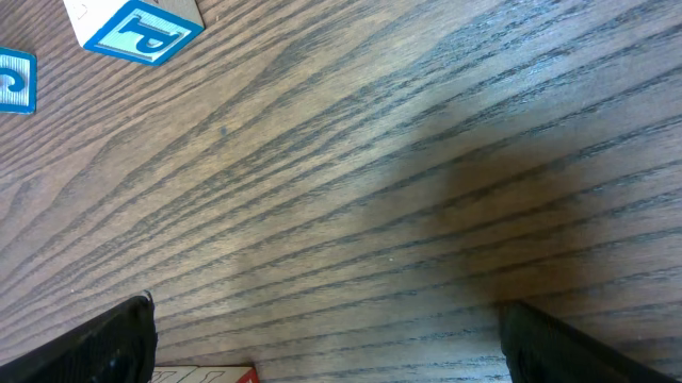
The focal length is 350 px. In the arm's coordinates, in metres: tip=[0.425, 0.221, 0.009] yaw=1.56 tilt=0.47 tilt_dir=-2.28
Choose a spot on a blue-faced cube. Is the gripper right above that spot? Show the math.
Blue-faced cube: pixel (139, 31)
Going straight down, the gripper lands at: (361, 286)
Error right in the image ≈ -0.076 m
Error up in the image ≈ 0.085 m
Image right, in the arm's axes = (cos(yaw), sin(yaw)) = (cos(1.56), sin(1.56)) = (0.011, 1.000)
Image up, in the arm's axes = (-sin(yaw), cos(yaw)) = (-1.000, 0.011)
Move = error right · image right + error up · image up = -0.076 · (0.011, 1.000) + 0.085 · (-1.000, 0.011) = (-0.086, -0.075) m
Goal = tip + move = (0.425, 0.221) + (-0.086, -0.075) = (0.339, 0.146) m
Distance to move = √((-0.086)² + (-0.075)²) = 0.114 m
Lined up (within 0.02 m)? 0.114 ≥ 0.02, so no
